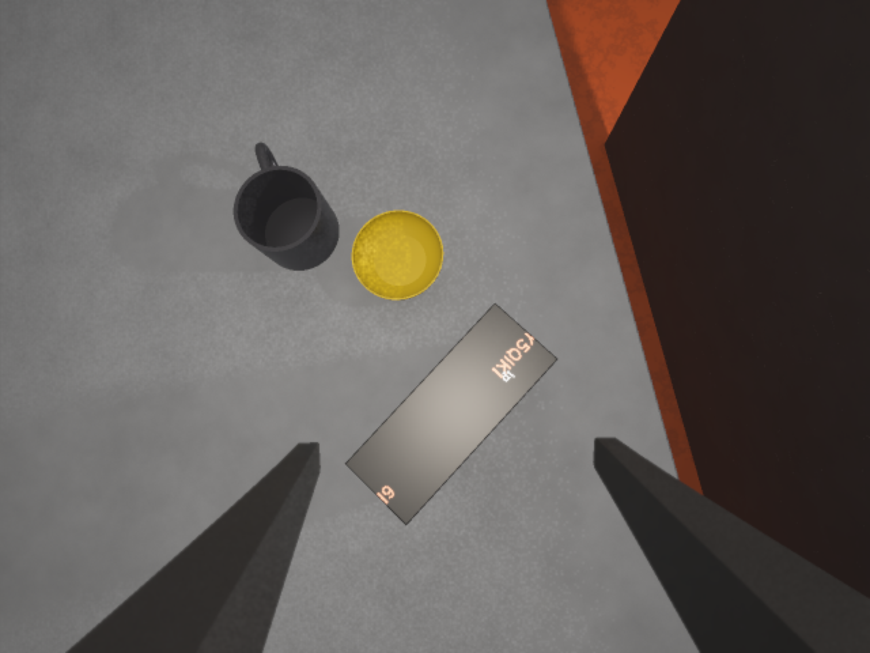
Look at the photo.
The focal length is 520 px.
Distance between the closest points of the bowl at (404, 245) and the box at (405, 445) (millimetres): 68 millimetres
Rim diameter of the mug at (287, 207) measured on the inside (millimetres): 70 millimetres
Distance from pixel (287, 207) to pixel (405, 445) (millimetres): 309 millimetres
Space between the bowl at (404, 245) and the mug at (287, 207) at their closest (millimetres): 22 millimetres
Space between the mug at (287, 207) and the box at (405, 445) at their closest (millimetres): 165 millimetres
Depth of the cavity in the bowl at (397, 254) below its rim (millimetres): 19 millimetres
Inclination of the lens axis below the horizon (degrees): 81 deg
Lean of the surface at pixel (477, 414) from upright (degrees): 90 deg
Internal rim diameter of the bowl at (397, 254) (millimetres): 82 millimetres
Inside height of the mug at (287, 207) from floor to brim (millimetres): 62 millimetres
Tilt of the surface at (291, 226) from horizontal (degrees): 0 deg
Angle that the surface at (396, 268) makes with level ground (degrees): 0 deg
